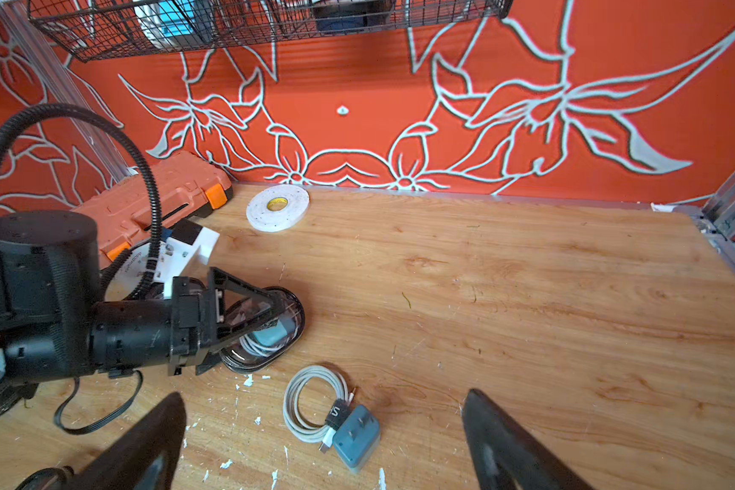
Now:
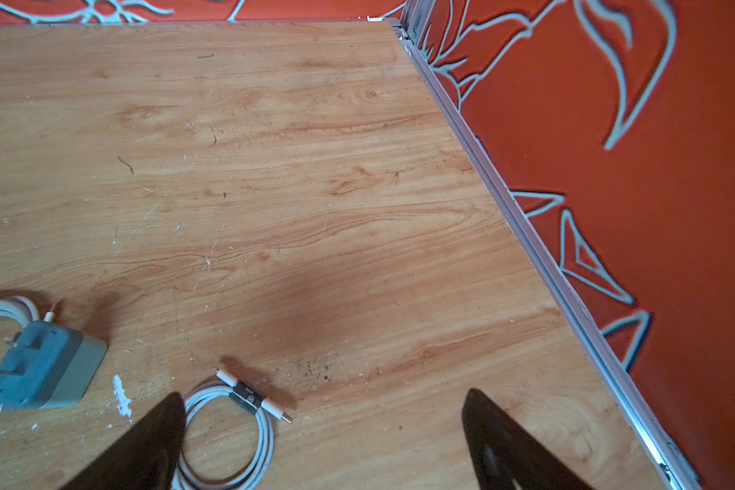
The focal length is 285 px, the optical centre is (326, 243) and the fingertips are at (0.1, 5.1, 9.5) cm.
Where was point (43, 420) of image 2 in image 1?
[334, 471]
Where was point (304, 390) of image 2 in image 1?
out of view
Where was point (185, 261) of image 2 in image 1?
[441, 398]
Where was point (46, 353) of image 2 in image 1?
[366, 433]
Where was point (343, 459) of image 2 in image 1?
out of view
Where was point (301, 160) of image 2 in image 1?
[560, 344]
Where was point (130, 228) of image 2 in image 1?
[404, 351]
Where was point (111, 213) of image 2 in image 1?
[393, 333]
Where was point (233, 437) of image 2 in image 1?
out of view
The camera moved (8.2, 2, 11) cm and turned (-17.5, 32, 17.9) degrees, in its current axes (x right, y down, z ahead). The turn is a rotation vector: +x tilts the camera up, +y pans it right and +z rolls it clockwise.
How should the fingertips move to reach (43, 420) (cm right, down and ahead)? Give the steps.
In image 1: (334, 471)
Lens distortion: small
Without the rotation = (334, 471) rotated by (17.5, -32, -17.9) degrees = (231, 376)
Disparity in x = 231 − 43 = 188 px
Pixels from centre = 231 − 326 = -95 px
Depth = (focal length × move right − pixels from centre × move ahead) ÷ disparity = (285 × 8.2 − (-95) × 11) ÷ 188 = (2337 − (-1045)) ÷ 188 = 3382 ÷ 188 = 18.0 cm
Right of the camera ≈ -17.9 cm
Down from the camera ≈ 10.4 cm
Offset = (right, down, depth) − fingertips = (-17.9, 10.4, 18.0) − (0.1, 5.1, 9.5) = (-18.0, 5.3, 8.5) cm
Between the fingers? no
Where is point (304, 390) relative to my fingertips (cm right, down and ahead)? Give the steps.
In image 1: out of view, so can't triangulate
Estimated depth ≈ 21.5 cm
Right of the camera ≈ -1.7 cm
Down from the camera ≈ 10.3 cm
Offset = (right, down, depth) − fingertips = (-1.7, 10.3, 21.5) − (0.1, 5.1, 9.5) = (-1.8, 5.2, 12.0) cm
Between the fingers? no
